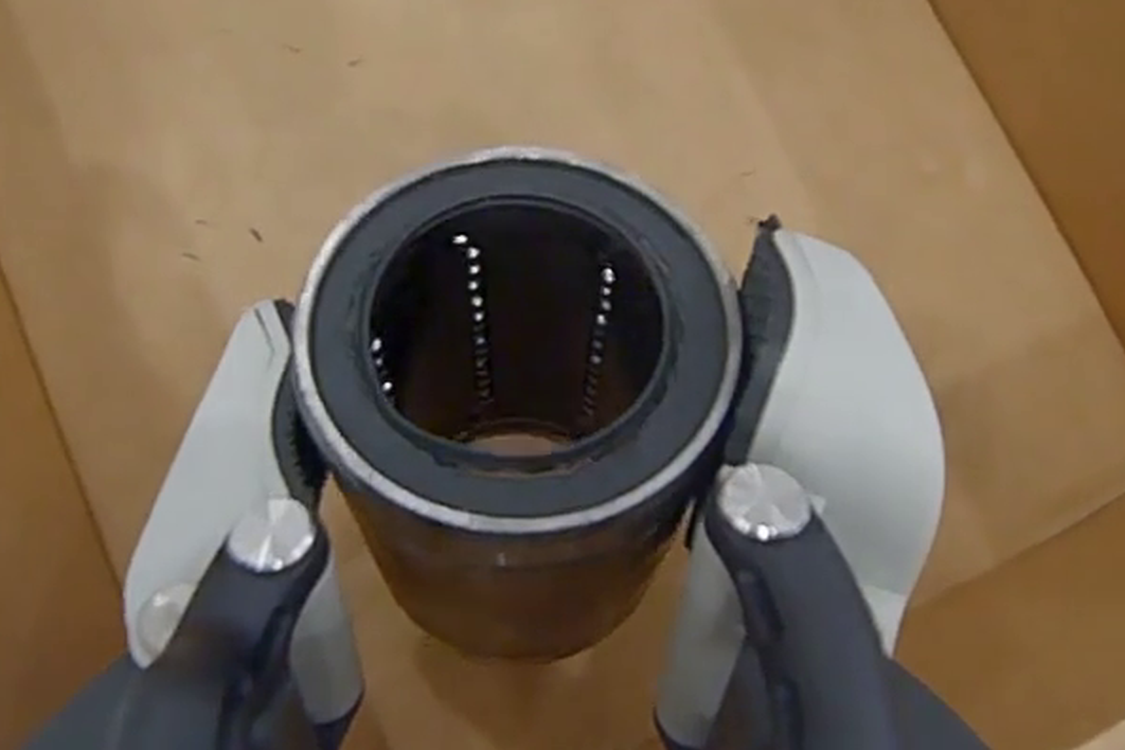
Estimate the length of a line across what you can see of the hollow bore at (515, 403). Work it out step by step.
True size ≈ 5.0 cm
Opposite edges: (345, 490), (733, 293)
Size in pixels = √((733 - 345)² + (490 - 293)²) = 435 px
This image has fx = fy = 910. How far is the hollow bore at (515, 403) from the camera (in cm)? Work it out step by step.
Depth = focal length × true size / size in pixels = 910 × 5.0 / 435 = 10.5 cm
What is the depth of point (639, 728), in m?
0.167
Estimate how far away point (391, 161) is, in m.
0.187
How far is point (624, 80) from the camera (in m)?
0.190
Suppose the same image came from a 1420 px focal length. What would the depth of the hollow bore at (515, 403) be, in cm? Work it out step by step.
Depth = focal length × true size / size in pixels = 1420 × 5.0 / 435 = 16.3 cm
